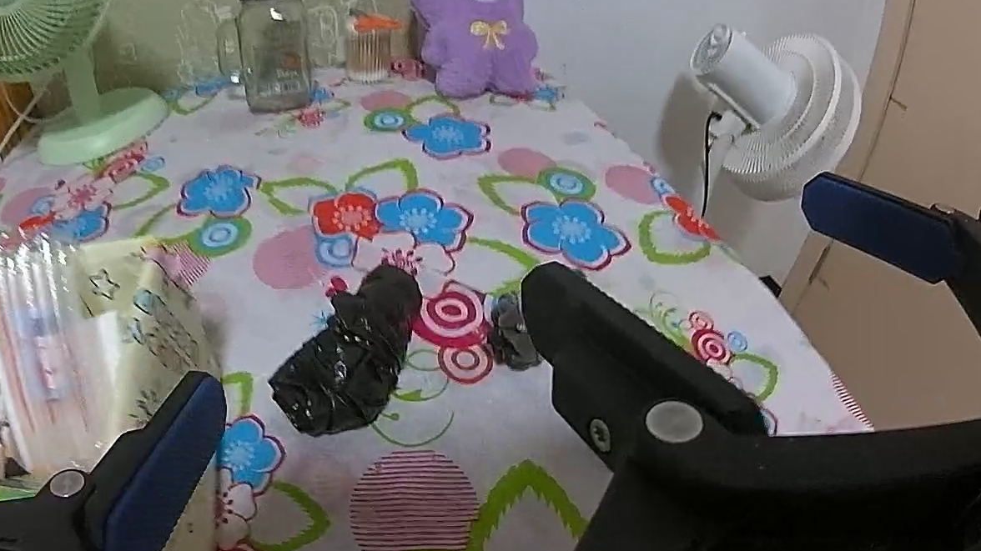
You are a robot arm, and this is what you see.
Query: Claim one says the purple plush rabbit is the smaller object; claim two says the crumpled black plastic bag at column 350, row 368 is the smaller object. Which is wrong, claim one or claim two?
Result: claim one
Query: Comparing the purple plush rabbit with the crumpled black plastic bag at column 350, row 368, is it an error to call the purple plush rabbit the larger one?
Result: no
